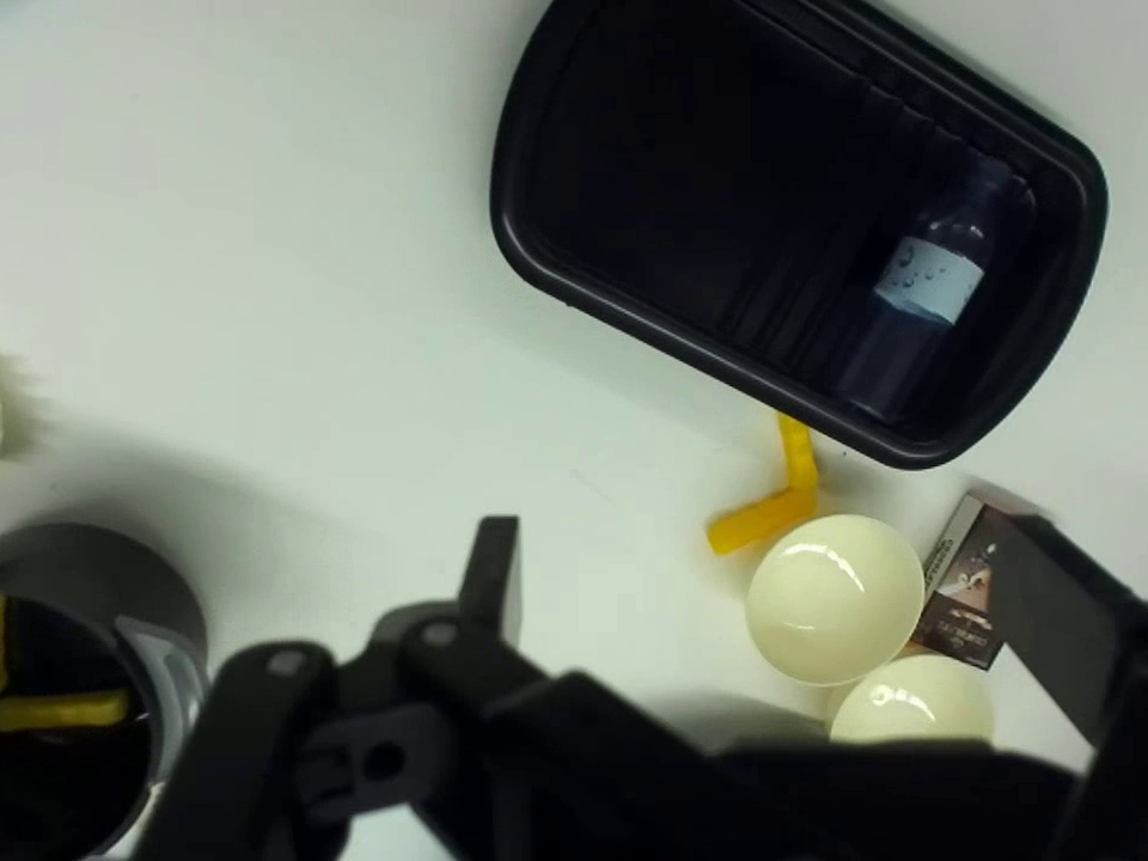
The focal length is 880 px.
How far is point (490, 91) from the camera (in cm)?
35.3
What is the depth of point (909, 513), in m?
0.420
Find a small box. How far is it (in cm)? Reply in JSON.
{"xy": [960, 604], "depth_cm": 41.3}
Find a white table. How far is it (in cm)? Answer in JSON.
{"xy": [292, 286], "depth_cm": 36.0}
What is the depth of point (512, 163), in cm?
33.3
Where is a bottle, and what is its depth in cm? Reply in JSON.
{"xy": [929, 284], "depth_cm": 35.6}
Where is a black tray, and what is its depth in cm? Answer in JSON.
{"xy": [673, 166], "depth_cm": 36.7}
